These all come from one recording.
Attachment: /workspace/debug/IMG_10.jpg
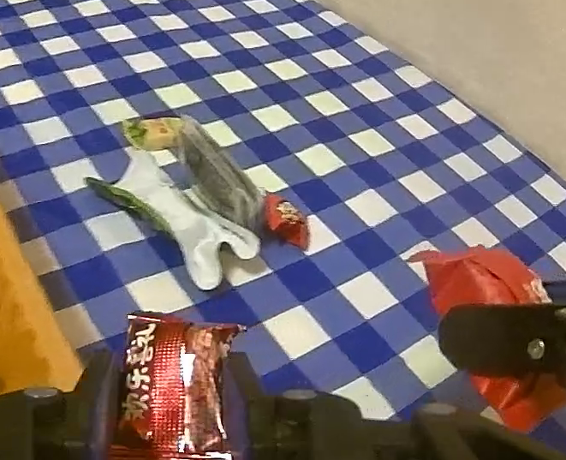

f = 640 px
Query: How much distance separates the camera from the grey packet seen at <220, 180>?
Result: 36.8 cm from the camera.
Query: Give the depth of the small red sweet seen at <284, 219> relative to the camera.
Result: It's roughly 38.1 cm from the lens.
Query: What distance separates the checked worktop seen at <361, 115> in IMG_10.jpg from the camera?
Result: Approximately 52.0 cm.
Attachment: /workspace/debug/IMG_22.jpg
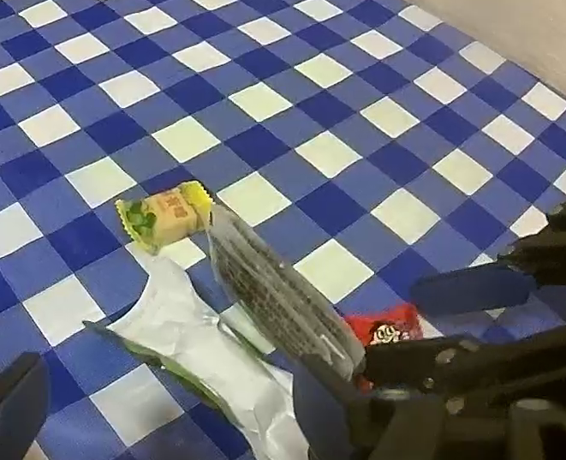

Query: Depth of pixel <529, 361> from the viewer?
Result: That's 17.7 cm.
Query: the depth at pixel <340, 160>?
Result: 34.7 cm.
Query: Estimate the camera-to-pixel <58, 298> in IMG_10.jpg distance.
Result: About 33.3 cm from the camera.
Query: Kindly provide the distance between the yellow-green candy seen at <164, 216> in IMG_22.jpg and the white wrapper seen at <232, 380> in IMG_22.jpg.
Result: That's roughly 9.5 cm.
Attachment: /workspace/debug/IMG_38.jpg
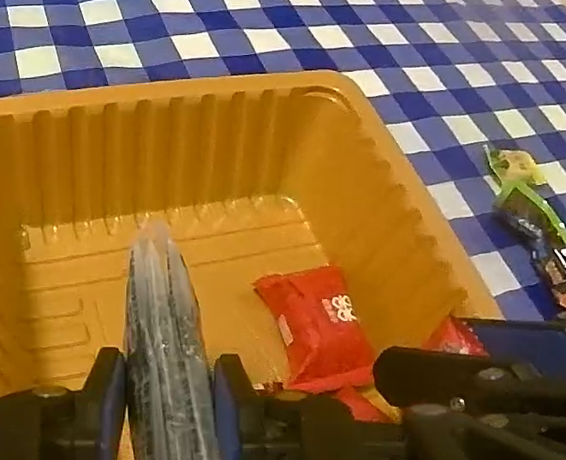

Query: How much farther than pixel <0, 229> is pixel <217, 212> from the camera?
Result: 6.3 cm farther.
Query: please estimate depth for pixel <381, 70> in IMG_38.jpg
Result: Looks like 46.3 cm.
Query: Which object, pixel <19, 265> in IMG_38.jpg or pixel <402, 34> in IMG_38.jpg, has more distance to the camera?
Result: Looks like pixel <402, 34> in IMG_38.jpg.
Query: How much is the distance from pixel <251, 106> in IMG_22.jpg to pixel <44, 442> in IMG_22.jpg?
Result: About 22.3 cm.
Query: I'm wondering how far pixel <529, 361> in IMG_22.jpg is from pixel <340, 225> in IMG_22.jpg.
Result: ~15.2 cm
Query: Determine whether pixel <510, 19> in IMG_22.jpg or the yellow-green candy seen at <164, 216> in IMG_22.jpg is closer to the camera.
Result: Pretty sure it's the yellow-green candy seen at <164, 216> in IMG_22.jpg.
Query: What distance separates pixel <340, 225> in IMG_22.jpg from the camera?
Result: Estimated at 31.7 cm.
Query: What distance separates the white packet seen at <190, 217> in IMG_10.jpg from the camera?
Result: The depth is 36.4 cm.
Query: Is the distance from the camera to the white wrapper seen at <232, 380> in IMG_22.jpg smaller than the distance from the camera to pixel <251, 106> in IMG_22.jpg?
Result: yes
